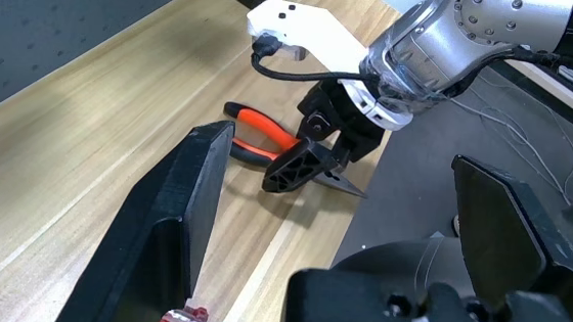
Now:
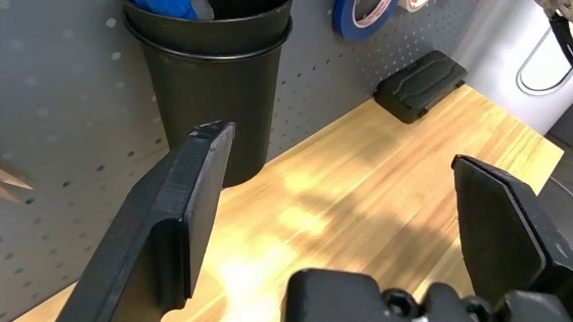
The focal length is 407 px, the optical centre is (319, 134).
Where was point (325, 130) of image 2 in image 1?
[141, 25]
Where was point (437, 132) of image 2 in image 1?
hidden
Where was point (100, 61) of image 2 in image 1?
out of view
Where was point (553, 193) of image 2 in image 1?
hidden
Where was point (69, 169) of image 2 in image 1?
out of view
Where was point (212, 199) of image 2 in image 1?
on the gripper
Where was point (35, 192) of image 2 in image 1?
out of view
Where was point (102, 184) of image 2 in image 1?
out of view
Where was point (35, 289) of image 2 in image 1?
out of view
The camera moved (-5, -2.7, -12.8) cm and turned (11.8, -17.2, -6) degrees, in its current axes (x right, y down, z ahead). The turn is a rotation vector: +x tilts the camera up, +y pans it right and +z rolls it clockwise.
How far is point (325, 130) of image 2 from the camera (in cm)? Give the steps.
Same point in image 1: (141, 25)
Lens distortion: small
Without the rotation = (141, 25) rotated by (-11.8, 17.2, 6) degrees = (283, 106)
Shift in x = 283 - 325 = -42 px
Pixels from centre = 283 - 319 = -36 px
Depth = (focal length * move right - pixels from centre * move ahead) / shift = (407 * (-5) - (-36) * (-12.8)) / (-42) = (-2035 - 460.8) / (-42) = -2495.8 / (-42) = 59.4 cm
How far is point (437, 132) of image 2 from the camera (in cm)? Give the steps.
Same point in image 1: hidden, so can't triangulate
Depth ~ 62.5 cm
